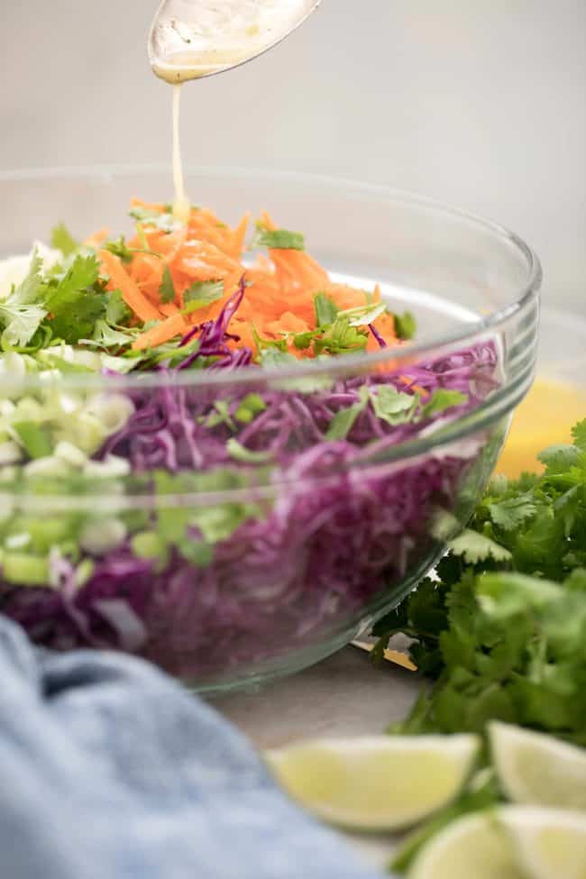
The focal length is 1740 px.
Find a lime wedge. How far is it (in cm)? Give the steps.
Location: (376, 776)
Edge pixels: (280, 782), (470, 773)
Size in pixels = √((470 − 280)² + (782 − 773)²) = 190 px
Physical size ≈ 5.0 cm
Distance from the camera = focal length × physical size ÷ size in pixels = 1740 × 5.0 ÷ 190 = 45.8 cm
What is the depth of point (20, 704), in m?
0.434
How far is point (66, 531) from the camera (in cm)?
46.7
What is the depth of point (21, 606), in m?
0.478
